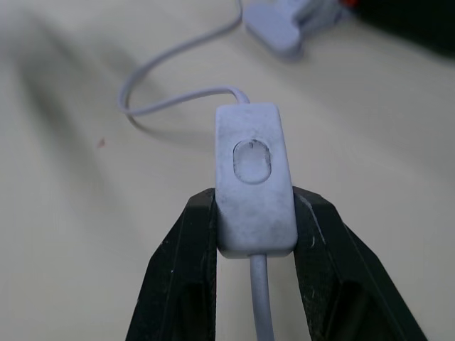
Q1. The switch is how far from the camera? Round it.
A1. 0.09 m

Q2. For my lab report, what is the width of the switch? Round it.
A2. 0.01 m

